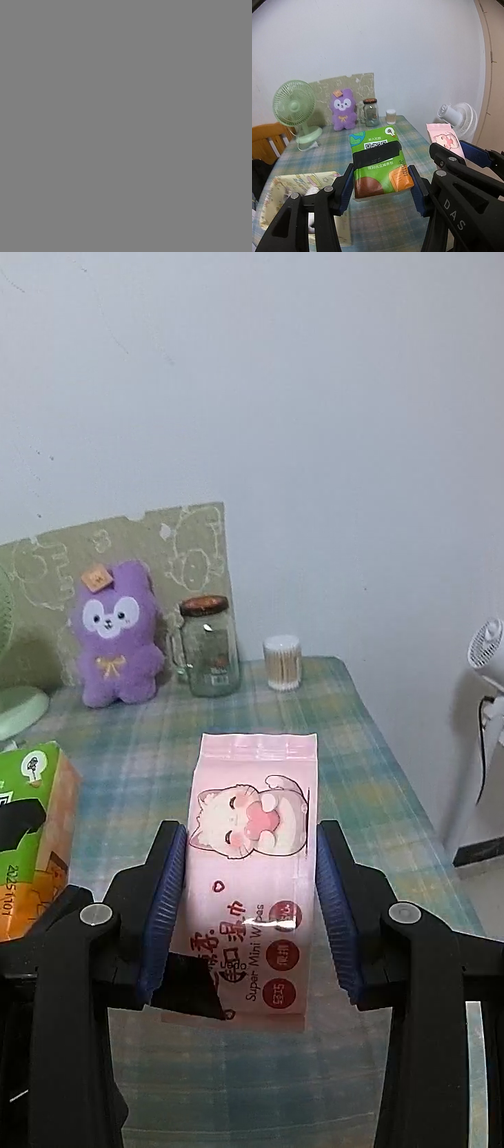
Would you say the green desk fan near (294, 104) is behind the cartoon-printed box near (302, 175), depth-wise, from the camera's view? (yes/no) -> Yes
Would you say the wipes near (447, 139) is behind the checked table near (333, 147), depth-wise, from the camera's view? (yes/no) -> No
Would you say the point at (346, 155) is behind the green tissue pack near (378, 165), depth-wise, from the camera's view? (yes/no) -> Yes
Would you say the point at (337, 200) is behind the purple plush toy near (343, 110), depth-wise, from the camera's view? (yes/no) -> No
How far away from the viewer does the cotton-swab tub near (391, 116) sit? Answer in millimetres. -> 631mm from the camera.
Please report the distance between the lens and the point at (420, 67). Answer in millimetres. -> Estimated at 657mm.
